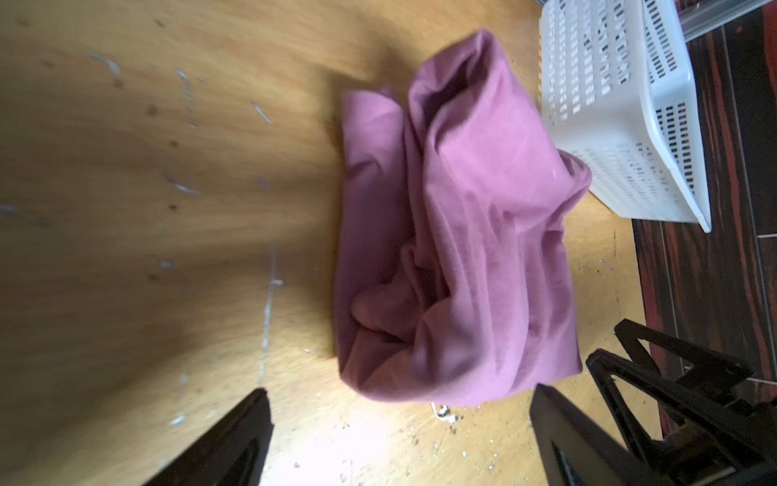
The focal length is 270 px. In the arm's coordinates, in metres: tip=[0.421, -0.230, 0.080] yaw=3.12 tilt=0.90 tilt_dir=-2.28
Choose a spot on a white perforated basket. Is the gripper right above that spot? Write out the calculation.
White perforated basket: pixel (619, 86)
Going straight down, the gripper lands at: (320, 363)
Gap right in the picture ≈ 0.218 m
Gap up in the picture ≈ 0.199 m
Picture right, in the arm's axes = (cos(yaw), sin(yaw)) = (cos(3.12), sin(3.12)) = (-1.000, 0.022)
Picture up, in the arm's axes = (-sin(yaw), cos(yaw)) = (-0.022, -1.000)
Move = gap right × picture right + gap up × picture up = 0.218 × (-1.000, 0.022) + 0.199 × (-0.022, -1.000) = (-0.222, -0.194) m
Goal = tip + move = (0.421, -0.230) + (-0.222, -0.194) = (0.199, -0.424) m
Length of the move = √((-0.222)² + (-0.194)²) = 0.295 m
Lined up (within 0.02 m)? 0.295 ≥ 0.02, so no
